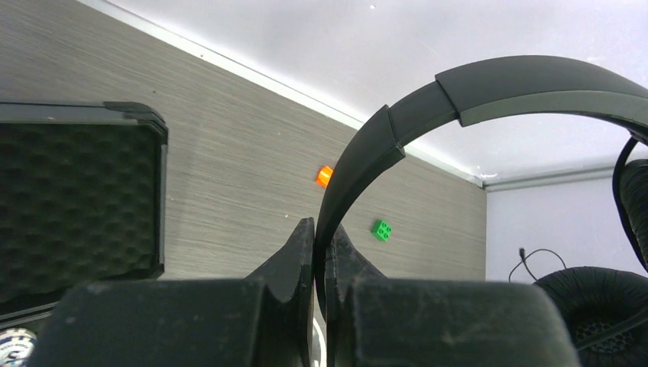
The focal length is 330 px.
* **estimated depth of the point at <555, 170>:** 0.84 m.
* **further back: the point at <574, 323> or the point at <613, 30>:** The point at <613, 30>.
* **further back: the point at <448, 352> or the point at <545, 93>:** The point at <545, 93>.
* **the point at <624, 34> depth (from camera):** 0.41 m.
